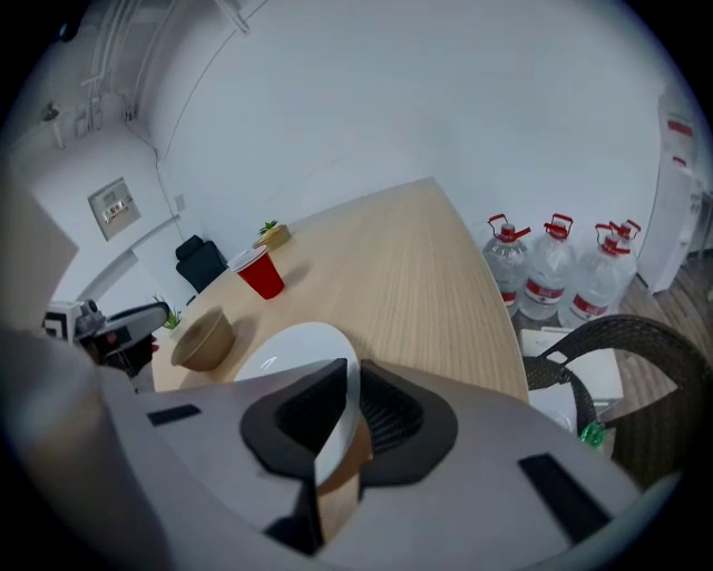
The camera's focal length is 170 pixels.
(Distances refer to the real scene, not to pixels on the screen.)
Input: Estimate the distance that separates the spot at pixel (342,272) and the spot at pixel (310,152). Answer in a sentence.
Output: A string stretched from the spot at pixel (342,272) to the spot at pixel (310,152) would measure 85.0 cm.
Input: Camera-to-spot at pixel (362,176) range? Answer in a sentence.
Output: From where the picture was taken, the spot at pixel (362,176) is about 76.5 cm away.
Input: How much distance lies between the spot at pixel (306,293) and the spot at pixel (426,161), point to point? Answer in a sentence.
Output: The distance separating the spot at pixel (306,293) and the spot at pixel (426,161) is roughly 77.0 cm.
